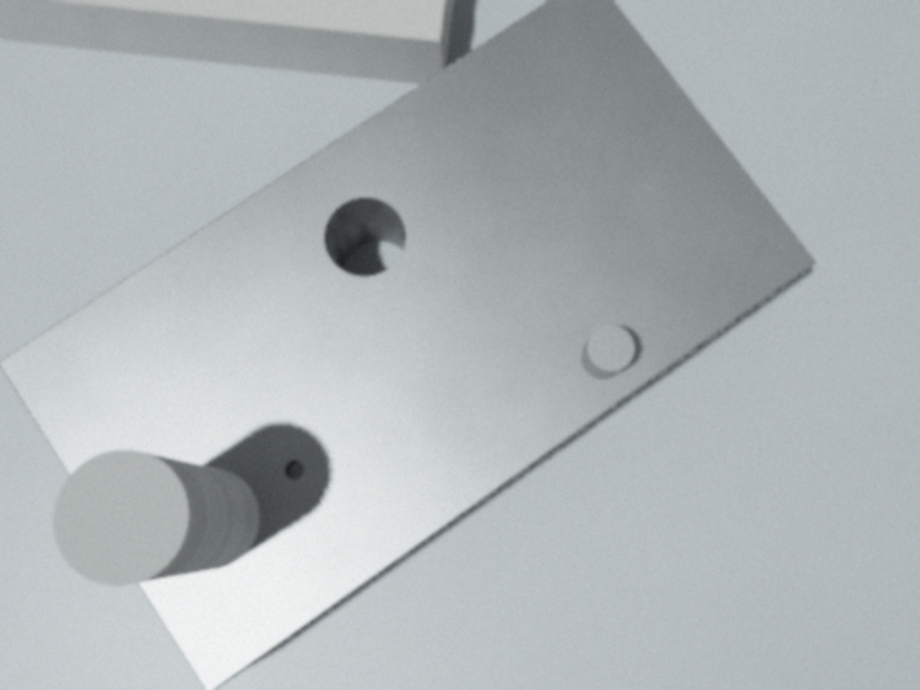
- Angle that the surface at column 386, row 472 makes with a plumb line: 90°
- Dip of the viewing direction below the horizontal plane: 80°
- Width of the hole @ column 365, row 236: 0.02m
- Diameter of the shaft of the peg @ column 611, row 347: 0.01m
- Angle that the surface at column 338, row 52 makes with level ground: 90°
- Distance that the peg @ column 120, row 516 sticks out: 0.07m
